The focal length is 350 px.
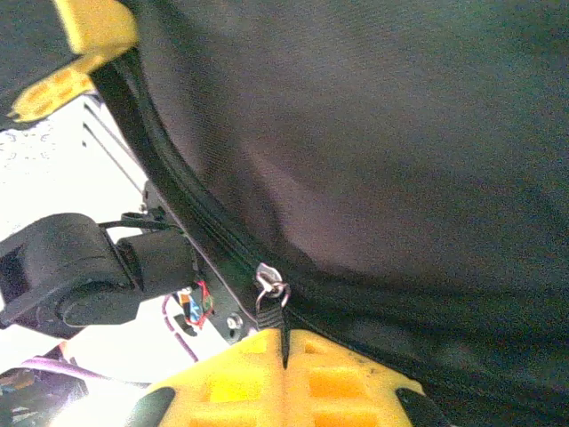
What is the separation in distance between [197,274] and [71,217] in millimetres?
118

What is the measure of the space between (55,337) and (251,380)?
255mm

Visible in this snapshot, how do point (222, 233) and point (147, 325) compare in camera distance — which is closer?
point (222, 233)

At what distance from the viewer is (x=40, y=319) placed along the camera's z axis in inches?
9.26

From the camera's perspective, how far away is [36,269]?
9.45 inches

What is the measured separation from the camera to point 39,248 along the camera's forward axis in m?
0.25

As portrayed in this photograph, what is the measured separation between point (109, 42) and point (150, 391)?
0.14 metres

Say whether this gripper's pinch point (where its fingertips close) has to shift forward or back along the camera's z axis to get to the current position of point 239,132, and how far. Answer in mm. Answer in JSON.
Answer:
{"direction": "forward", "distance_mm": 43}

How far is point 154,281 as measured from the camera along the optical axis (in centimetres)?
29.9

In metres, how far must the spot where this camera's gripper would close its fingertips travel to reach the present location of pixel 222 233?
0.06

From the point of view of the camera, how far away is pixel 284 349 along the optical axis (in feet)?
0.26

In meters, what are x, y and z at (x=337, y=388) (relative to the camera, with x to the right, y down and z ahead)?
(0.011, 0.035, 0.072)

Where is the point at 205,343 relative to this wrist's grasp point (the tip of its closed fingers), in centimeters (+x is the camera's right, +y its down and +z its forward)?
(-8.4, 9.9, 27.6)

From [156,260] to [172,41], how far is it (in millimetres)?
202

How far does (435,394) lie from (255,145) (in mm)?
100

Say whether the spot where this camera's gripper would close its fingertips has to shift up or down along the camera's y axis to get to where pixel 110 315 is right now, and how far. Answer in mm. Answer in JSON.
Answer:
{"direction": "down", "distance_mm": 41}

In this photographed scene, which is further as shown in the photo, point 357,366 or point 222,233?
point 222,233

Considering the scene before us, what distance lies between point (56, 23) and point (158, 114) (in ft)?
0.15

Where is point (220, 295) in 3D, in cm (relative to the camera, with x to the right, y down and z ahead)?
(-6.0, 7.2, 32.3)

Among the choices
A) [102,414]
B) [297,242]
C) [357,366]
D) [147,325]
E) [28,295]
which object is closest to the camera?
[357,366]

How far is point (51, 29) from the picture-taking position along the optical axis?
0.13 m

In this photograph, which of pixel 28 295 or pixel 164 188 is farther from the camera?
pixel 28 295

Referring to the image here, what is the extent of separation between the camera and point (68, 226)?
0.26 meters

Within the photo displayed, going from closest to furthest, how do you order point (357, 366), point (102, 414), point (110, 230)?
point (357, 366) < point (110, 230) < point (102, 414)

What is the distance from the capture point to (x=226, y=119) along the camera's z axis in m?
0.14

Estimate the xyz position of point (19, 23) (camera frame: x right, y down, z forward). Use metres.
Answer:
(-0.095, -0.070, 0.125)

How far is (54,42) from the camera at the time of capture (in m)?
0.13
